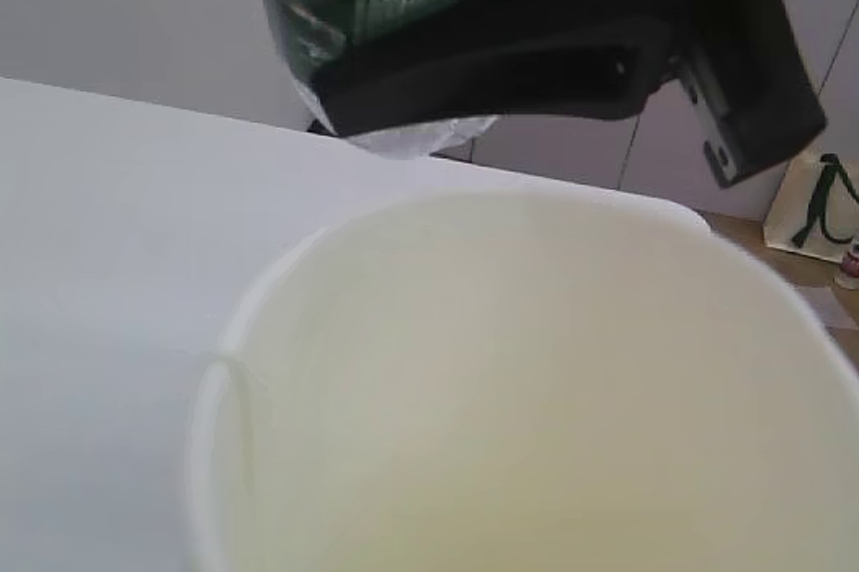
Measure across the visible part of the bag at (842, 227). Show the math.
Real span ≈ 26.5 cm
Edges: (834, 262), (858, 164)
Span in pixels = √((858 - 834)² + (262 - 164)²) = 101 px
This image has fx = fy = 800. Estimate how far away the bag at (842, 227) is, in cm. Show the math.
Depth = focal length · real span / span in pixels = 800 · 26.5 / 101 = 209.9 cm
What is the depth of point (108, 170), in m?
0.42
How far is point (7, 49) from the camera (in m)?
0.70
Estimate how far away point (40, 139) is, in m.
0.43
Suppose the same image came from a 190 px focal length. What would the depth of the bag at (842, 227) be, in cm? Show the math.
Depth = focal length · real span / span in pixels = 190 · 26.5 / 101 = 49.9 cm
